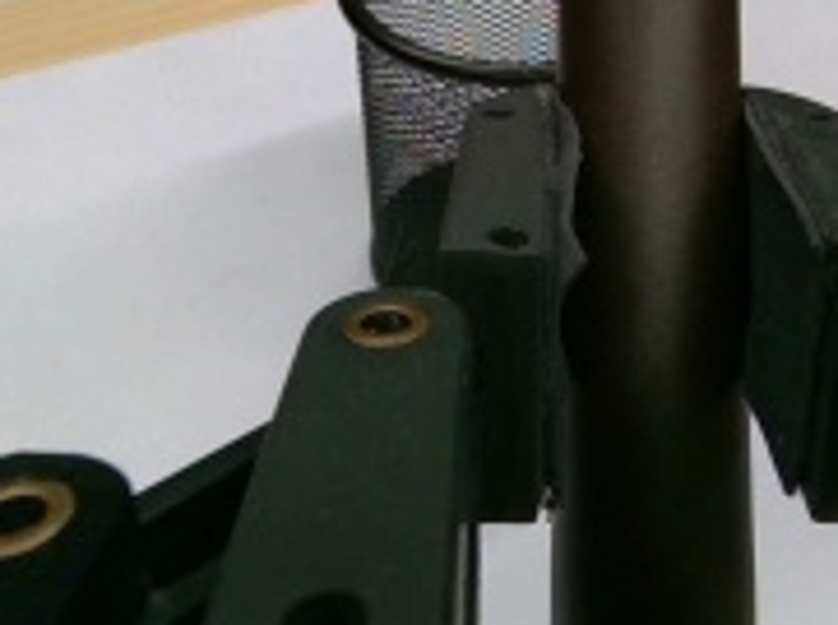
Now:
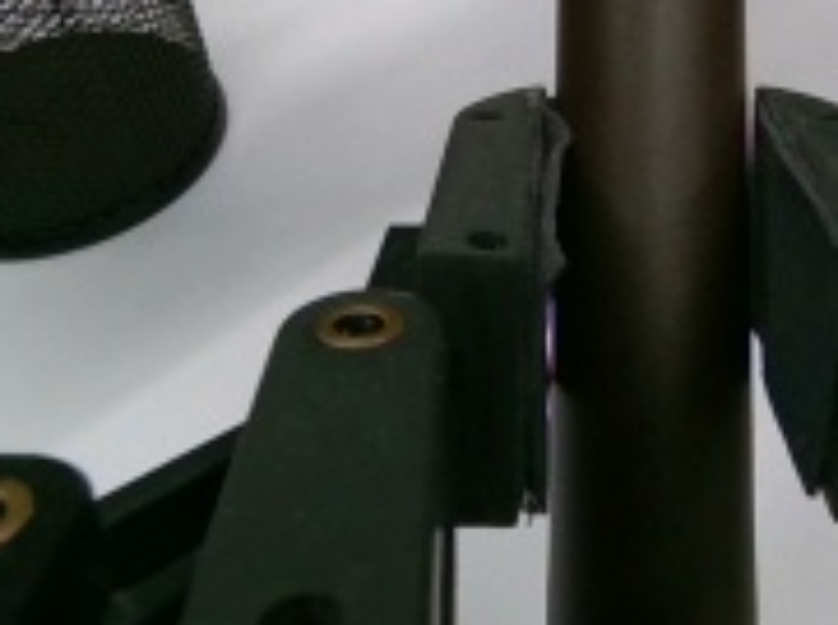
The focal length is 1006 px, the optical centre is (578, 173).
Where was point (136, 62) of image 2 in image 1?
hidden
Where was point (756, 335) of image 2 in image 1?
on the gripper
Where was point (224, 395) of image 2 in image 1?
hidden
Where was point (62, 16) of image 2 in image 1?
hidden
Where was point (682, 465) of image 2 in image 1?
on the gripper
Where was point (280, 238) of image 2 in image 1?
hidden
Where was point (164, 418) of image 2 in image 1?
hidden
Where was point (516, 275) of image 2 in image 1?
on the gripper
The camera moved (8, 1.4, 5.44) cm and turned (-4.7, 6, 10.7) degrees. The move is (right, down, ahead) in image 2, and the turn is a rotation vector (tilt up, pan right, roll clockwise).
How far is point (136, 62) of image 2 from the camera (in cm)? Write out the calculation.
Match in image 1: hidden, so can't triangulate
Depth by eye ≈ 21.9 cm
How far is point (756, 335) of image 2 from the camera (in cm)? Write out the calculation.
Match in image 1: it moves with the camera, so can't triangulate
Depth by eye ≈ 9.5 cm
